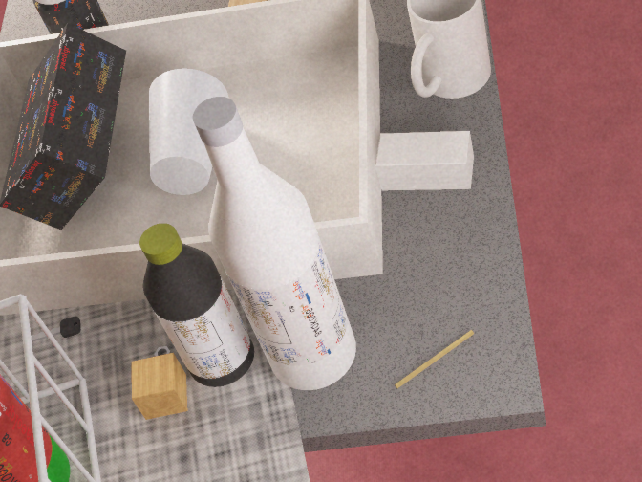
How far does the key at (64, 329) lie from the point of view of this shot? Around 1082 mm.
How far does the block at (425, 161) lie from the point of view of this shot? Around 1069 mm.
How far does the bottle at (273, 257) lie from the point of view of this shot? Around 848 mm.
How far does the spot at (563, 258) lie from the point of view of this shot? Around 2019 mm.
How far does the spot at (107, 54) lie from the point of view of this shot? Around 1181 mm.
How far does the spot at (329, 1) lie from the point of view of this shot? Around 1182 mm.
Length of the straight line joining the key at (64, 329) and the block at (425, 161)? Somewhere around 364 mm.
